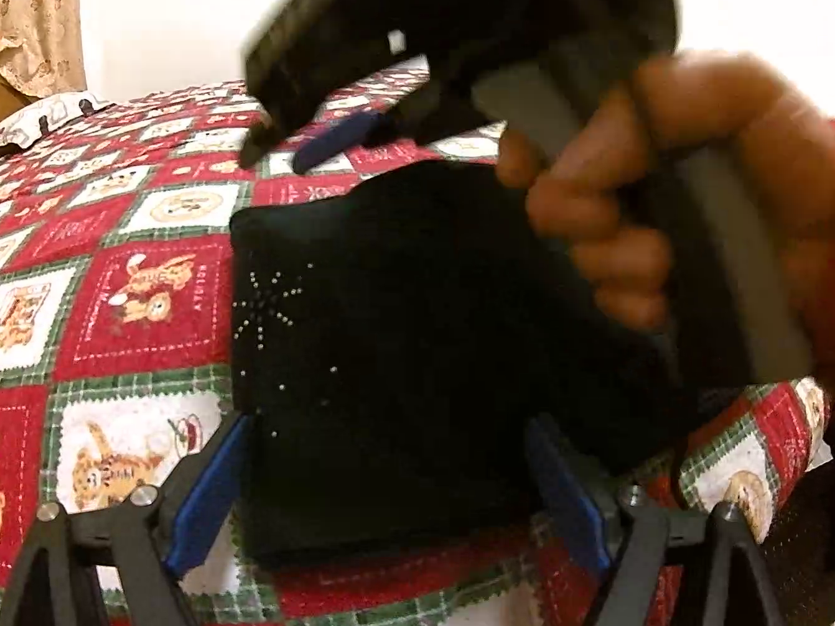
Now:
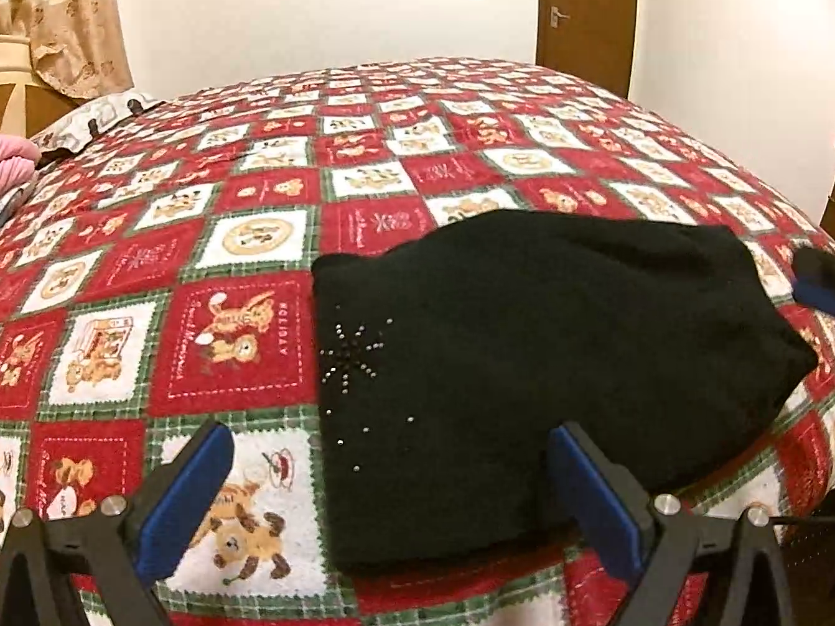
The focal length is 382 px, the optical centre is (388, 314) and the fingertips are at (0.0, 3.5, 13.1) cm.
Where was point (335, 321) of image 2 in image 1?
[249, 269]
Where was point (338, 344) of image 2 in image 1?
[252, 294]
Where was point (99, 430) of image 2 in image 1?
[4, 398]
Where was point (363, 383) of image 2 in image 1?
[280, 335]
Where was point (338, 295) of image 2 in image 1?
[255, 244]
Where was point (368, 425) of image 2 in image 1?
[283, 378]
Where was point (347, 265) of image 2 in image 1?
[267, 215]
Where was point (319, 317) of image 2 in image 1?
[236, 268]
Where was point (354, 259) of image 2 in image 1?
[275, 210]
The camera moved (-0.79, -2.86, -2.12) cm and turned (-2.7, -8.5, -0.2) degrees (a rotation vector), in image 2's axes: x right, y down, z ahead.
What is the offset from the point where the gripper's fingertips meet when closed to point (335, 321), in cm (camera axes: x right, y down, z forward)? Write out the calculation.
Match in image 1: (249, 269)
Lens distortion: small
With the camera's turn undone = (249, 269) rotated by (2.7, 8.5, 0.2) degrees = (310, 252)
Disparity in y = 252 - 321 = -69 px
Pixels from centre = 252 - 314 = -62 px
Depth = (focal length * move down - pixels from centre * move ahead) / disparity = (382 * (-2.86) - (-62) * (-2.12)) / (-69) = (-1092.52 - 131.44) / (-69) = -1223.96 / (-69) = 17.7 cm
Right of the camera = (x - centre x) * depth / focal length = (335 - 388) * 17.7 / 382 = -2.5 cm
Down from the camera = (y - centre y) * depth / focal length = (321 - 314) * 17.7 / 382 = 0.3 cm
Offset = (right, down, depth) - fingertips = (-2.5, 0.3, 17.7) - (0.0, 3.5, 13.1) = (-2.5, -3.2, 4.6) cm
Would the fingertips close on that exact spot? no
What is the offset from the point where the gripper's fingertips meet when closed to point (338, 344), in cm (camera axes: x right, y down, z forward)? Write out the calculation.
Match in image 1: (252, 294)
Lens distortion: small
With the camera's turn undone = (252, 294) rotated by (2.7, 8.5, 0.2) degrees = (313, 277)
Disparity in y = 277 - 344 = -67 px
Pixels from centre = 277 - 314 = -37 px
Depth = (focal length * move down - pixels from centre * move ahead) / disparity = (382 * (-2.86) - (-37) * (-2.12)) / (-67) = (-1092.52 - 78.44) / (-67) = -1170.96 / (-67) = 17.5 cm
Right of the camera = (x - centre x) * depth / focal length = (338 - 388) * 17.5 / 382 = -2.3 cm
Down from the camera = (y - centre y) * depth / focal length = (344 - 314) * 17.5 / 382 = 1.4 cm
Offset = (right, down, depth) - fingertips = (-2.3, 1.4, 17.5) - (0.0, 3.5, 13.1) = (-2.3, -2.1, 4.4) cm
Would the fingertips close on that exact spot? no
